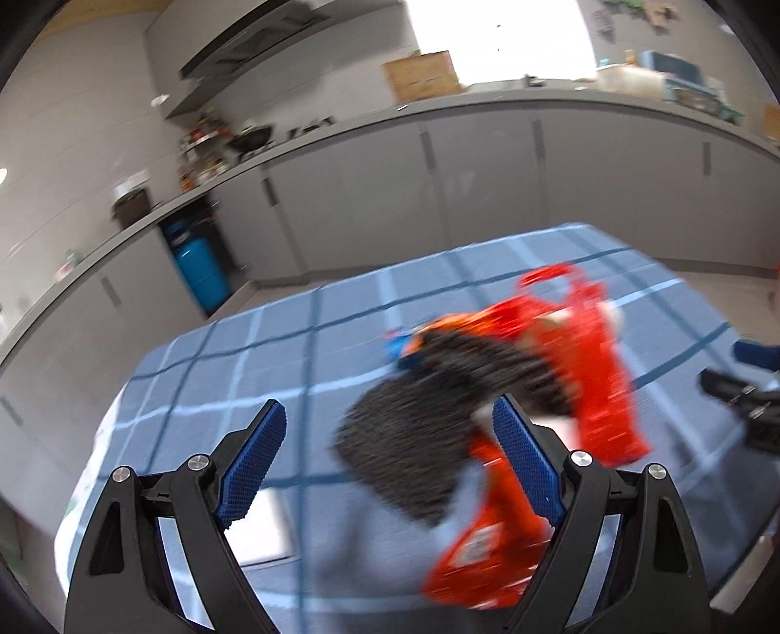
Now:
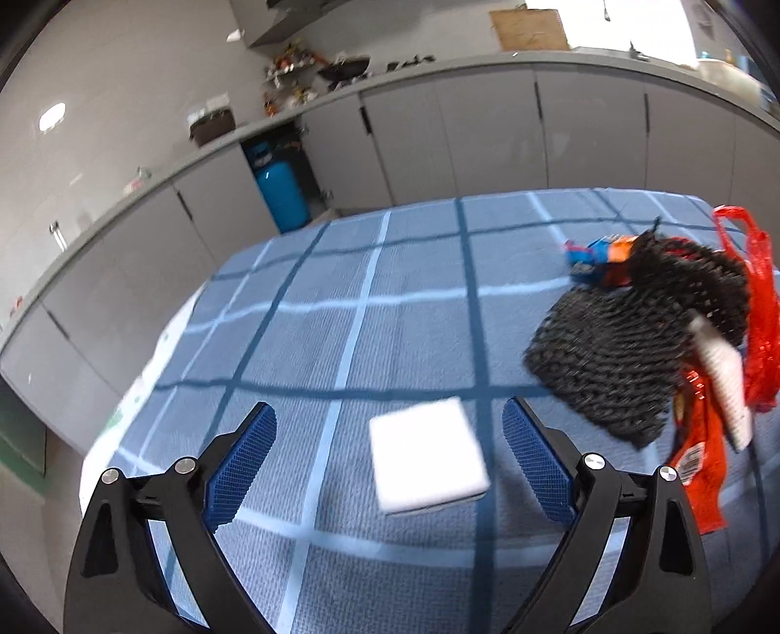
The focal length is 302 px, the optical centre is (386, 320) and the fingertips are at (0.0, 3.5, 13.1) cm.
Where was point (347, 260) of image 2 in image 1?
[225, 362]
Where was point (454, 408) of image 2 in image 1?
[266, 497]
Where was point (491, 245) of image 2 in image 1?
[333, 338]
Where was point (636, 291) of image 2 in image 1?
[434, 380]
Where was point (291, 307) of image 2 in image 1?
[183, 410]
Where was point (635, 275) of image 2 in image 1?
[433, 365]
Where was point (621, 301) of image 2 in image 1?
[421, 390]
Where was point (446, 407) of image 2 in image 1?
[259, 496]
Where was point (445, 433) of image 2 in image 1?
[256, 516]
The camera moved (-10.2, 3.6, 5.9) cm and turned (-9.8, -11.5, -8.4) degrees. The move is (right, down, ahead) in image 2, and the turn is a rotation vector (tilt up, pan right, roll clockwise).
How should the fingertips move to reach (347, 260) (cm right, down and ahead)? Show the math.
Same point in image 1: (225, 362)
Lens distortion: too large to triangulate
Estimated depth ~ 36.0 cm
Right of the camera ~ -4.8 cm
Down from the camera ~ -7.3 cm
From the fingertips = (right, down, depth) - fingertips = (-4.8, -7.3, 36.0) - (0.0, 3.5, 13.1) = (-4.8, -10.8, 22.9) cm
Between the fingers? no
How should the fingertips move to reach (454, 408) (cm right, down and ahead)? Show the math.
Same point in image 1: (266, 497)
Lens distortion: too large to triangulate
Estimated depth ~ 16.0 cm
Right of the camera ~ 3.8 cm
Down from the camera ~ 4.9 cm
From the fingertips = (right, down, depth) - fingertips = (3.8, 4.9, 16.0) - (0.0, 3.5, 13.1) = (3.8, 1.4, 2.9) cm
Between the fingers? no
